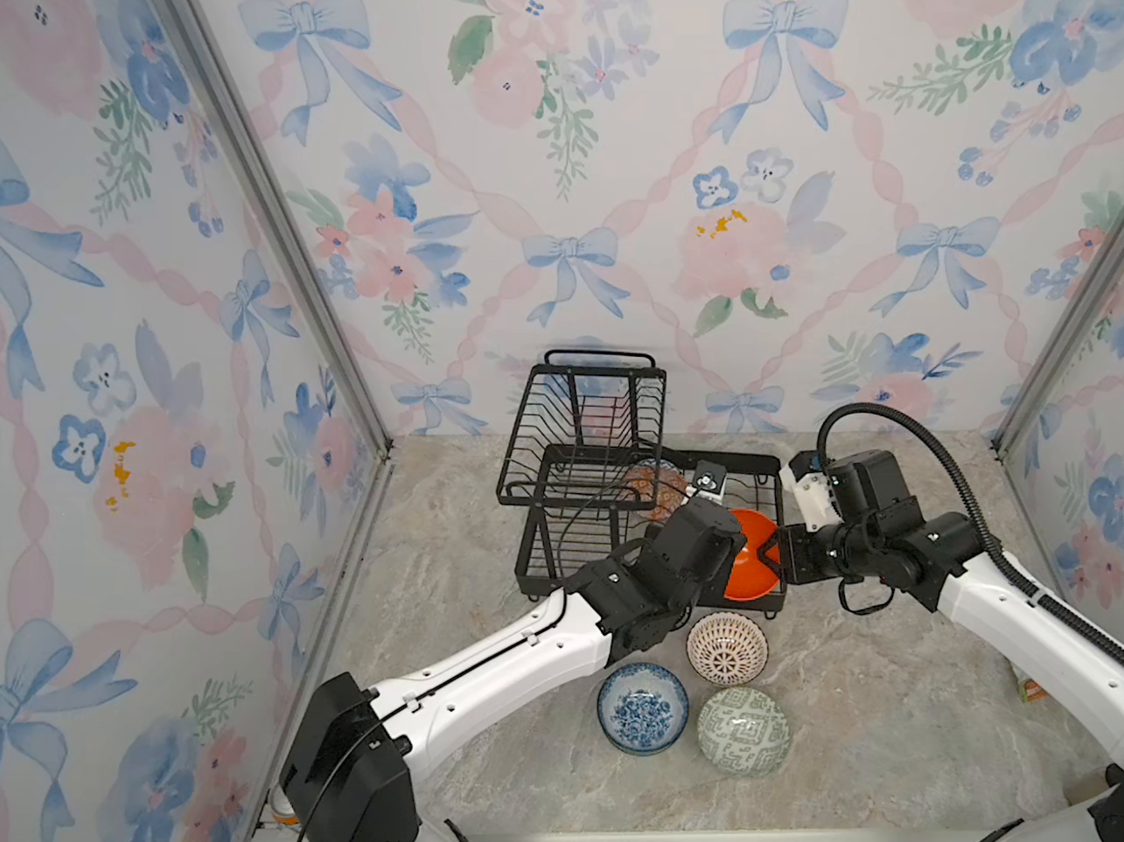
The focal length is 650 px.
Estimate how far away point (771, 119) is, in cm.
84.9
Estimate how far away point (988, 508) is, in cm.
113.4
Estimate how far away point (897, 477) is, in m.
0.624
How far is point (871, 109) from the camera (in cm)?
83.8
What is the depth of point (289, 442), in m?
0.977
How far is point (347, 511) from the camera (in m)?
1.167
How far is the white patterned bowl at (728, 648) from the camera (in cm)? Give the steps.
Physical size ~ 11.9 cm
Opposite edges: (685, 648), (770, 648)
Apparent size = 770 - 685 = 85 px
Distance from the camera = focal length * physical size / apparent size = 650 * 11.9 / 85 = 91.0 cm
